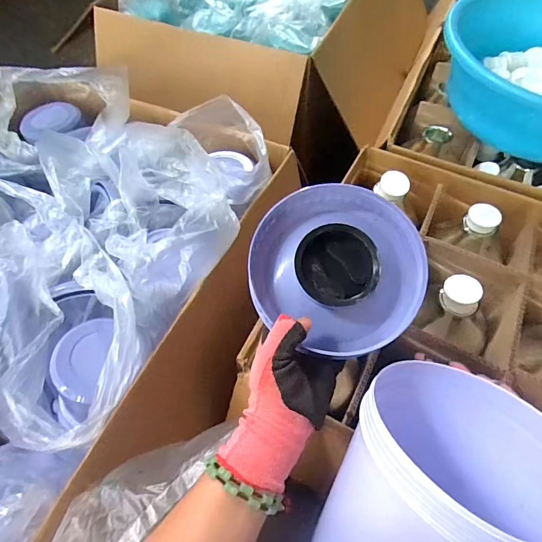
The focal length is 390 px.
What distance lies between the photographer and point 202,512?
0.275 meters

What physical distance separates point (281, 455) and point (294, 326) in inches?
3.86

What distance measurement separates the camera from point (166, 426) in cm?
47.1

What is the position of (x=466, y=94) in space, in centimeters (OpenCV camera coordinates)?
(31.1, -28.1, 61.8)

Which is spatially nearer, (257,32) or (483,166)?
(483,166)

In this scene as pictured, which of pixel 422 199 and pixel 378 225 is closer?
pixel 378 225

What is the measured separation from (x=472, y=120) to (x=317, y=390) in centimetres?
55.9

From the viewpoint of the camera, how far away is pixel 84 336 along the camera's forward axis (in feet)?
1.405

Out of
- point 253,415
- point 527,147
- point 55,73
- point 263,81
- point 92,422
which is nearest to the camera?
point 253,415

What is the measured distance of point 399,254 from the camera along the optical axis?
36.7 cm

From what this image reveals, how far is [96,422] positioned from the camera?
1.168 feet

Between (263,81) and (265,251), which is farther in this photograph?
(263,81)

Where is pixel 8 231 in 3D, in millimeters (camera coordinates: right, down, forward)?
(-317, -48, 467)

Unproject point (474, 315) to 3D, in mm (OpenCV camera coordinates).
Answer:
(276, 60, 525)

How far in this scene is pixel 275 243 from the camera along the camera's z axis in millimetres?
377

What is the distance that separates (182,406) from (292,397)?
24.6cm

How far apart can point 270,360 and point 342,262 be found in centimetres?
11.6

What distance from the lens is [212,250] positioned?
0.426 m

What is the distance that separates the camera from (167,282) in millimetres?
422

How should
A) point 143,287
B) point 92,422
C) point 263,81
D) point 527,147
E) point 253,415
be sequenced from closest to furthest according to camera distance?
1. point 253,415
2. point 92,422
3. point 143,287
4. point 527,147
5. point 263,81

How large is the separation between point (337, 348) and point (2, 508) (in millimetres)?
298

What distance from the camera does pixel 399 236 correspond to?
36.7cm

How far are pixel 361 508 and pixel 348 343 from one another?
12.7 cm
